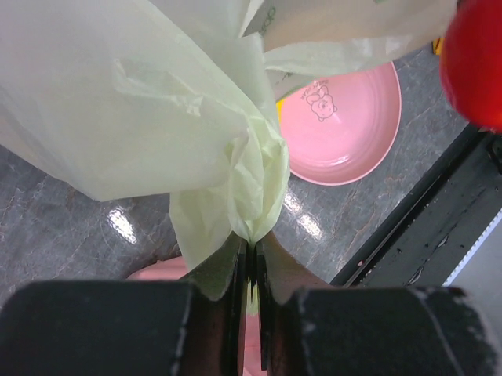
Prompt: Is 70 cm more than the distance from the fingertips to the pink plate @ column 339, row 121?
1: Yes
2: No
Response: 1

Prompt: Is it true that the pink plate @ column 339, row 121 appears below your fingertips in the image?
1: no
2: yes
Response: 1

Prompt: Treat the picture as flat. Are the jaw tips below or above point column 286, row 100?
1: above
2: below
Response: 2

